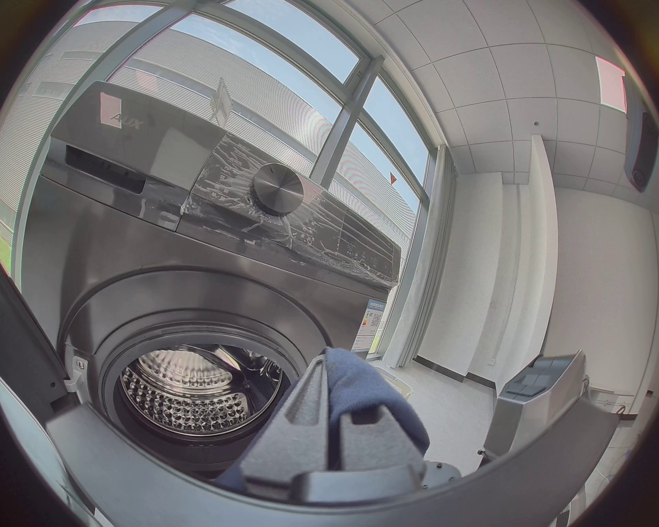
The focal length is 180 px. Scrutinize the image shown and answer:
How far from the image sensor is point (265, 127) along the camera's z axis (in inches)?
33.91

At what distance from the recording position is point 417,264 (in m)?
1.807

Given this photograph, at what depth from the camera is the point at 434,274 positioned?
189.5 cm

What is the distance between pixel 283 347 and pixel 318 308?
76 millimetres

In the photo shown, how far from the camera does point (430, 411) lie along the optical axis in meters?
0.974

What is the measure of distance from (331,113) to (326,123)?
11.1 centimetres

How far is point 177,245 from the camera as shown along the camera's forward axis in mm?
139

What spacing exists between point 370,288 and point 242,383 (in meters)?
0.534

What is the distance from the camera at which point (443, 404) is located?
1.079 metres

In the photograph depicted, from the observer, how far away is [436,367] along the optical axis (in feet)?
5.903

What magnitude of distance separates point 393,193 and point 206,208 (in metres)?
1.738

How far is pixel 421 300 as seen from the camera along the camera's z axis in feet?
5.761

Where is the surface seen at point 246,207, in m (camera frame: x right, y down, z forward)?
(-0.084, -0.057, 0.168)

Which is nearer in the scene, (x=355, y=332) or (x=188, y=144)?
(x=188, y=144)

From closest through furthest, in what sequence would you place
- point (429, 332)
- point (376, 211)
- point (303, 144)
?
point (303, 144)
point (376, 211)
point (429, 332)

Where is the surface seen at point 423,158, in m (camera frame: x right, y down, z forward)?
(1.233, -1.359, 1.955)

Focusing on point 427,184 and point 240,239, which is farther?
point 427,184

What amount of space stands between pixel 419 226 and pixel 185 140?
87.04 inches

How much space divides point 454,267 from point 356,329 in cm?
231.3

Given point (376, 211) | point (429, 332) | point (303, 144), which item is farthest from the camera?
point (429, 332)

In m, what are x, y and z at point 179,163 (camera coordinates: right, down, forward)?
(-0.138, -0.092, 0.122)

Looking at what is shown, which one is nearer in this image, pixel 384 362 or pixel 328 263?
pixel 328 263

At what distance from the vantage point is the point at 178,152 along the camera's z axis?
120 millimetres
